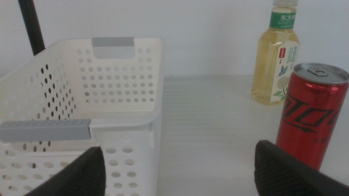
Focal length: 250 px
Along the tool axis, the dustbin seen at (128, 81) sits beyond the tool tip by 33.4 centimetres.
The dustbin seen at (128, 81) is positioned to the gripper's left.
